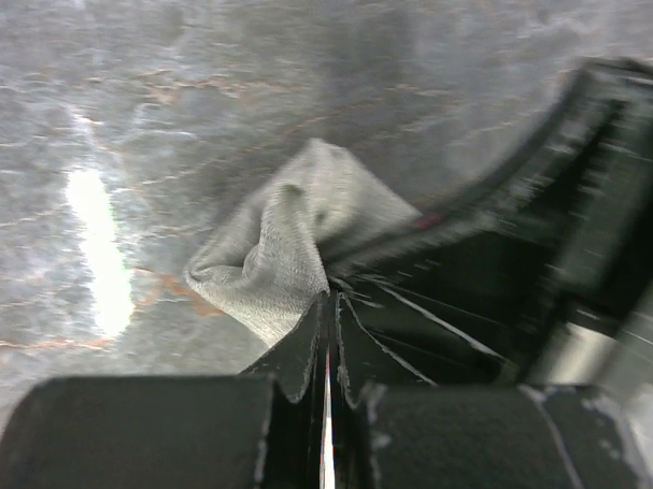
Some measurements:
- Distance from the spot at pixel (301,239) to the spot at pixel (550,306)? I need it in inches. Answer in a sentence.
- Measured in 3D, the distance from the spot at pixel (550,306) to the spot at pixel (301,239) is 3.2 in.
- Estimate how far from the lens the spot at pixel (153,264) is. I need it in inches. Answer in a sentence.
- The estimated depth of the spot at pixel (153,264) from the camera is 6.4 in.
- Find the depth of the cloth at (285,245). I need it in inches. Answer in a sentence.
- The camera is separated from the cloth at (285,245) by 5.9 in.
